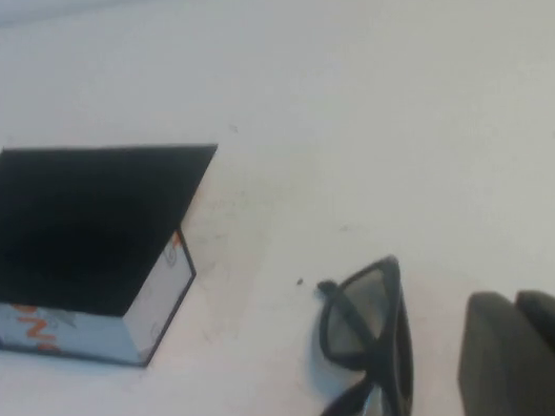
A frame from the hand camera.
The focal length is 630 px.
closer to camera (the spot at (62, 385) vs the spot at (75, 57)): the spot at (62, 385)
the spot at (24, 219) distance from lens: 37.8cm
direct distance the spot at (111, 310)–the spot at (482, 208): 21.3cm
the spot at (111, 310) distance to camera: 30.7cm
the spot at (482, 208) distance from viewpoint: 36.6cm
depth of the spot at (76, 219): 36.7cm
